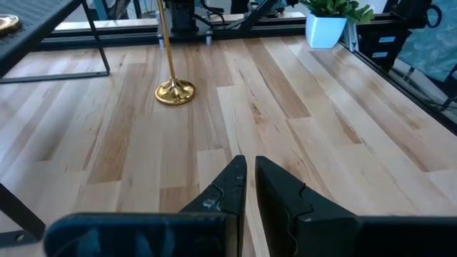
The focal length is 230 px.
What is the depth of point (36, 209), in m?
0.236
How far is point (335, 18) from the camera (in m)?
0.461
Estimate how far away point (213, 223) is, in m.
0.035
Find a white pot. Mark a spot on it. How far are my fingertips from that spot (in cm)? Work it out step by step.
Where the fingertips would meet: pixel (251, 171), depth: about 11.0 cm
White pot: pixel (324, 27), depth: about 47.8 cm
Ahead = object depth - fingertip depth = 47.8 - 11.0 = 36.8 cm
Right of the fingertips: about 18.6 cm
Down from the fingertips: about -23.4 cm
Straight-line distance = sqrt(ahead^2 + right^2 + down^2) = sqrt(36.8^2 + 18.6^2 + (-23.4)^2) = 47.4 cm
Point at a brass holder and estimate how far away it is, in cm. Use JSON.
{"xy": [175, 92], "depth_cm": 37.7}
